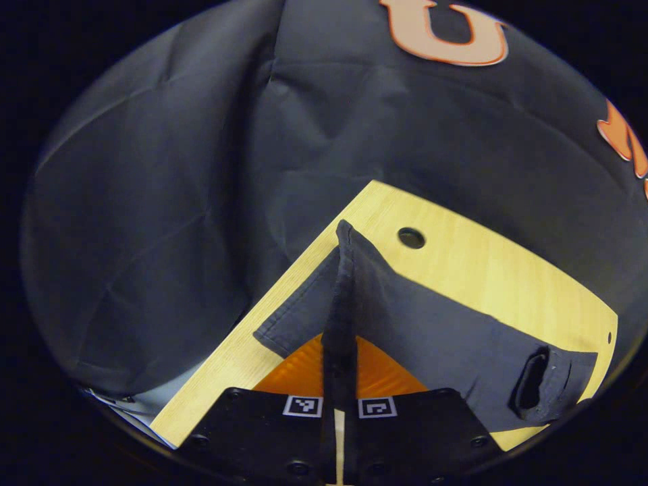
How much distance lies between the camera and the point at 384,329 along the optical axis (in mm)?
174

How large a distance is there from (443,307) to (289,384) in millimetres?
187

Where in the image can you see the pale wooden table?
[489,270]

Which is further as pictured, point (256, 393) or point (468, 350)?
point (468, 350)

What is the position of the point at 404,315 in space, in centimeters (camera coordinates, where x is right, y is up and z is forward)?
(7.6, -7.9, 18.6)

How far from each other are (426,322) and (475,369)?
9.0cm

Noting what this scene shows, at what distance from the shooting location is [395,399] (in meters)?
0.06

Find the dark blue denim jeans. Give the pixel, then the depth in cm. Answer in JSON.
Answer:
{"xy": [435, 331], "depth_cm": 17.6}

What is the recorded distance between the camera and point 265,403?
5.4 cm

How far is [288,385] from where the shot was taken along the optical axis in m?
0.07

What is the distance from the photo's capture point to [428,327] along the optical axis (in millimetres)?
179

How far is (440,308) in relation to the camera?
0.19 m

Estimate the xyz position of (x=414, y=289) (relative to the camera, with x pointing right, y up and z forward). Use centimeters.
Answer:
(9.3, -5.4, 20.4)

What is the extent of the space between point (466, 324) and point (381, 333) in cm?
10.4

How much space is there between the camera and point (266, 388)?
0.07m

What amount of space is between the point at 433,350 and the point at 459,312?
0.06m

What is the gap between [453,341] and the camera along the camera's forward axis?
0.17 m
